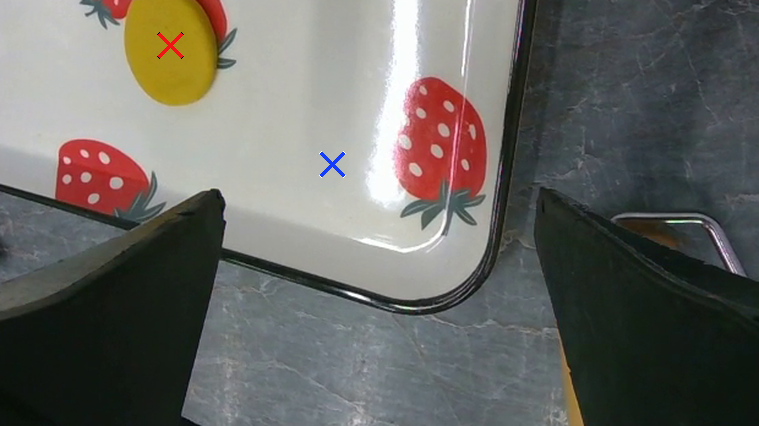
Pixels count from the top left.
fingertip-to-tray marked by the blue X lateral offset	21 millimeters to the left
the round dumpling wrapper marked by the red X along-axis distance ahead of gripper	106 millimeters
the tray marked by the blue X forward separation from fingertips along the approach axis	59 millimeters
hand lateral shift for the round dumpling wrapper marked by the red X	97 millimeters to the left
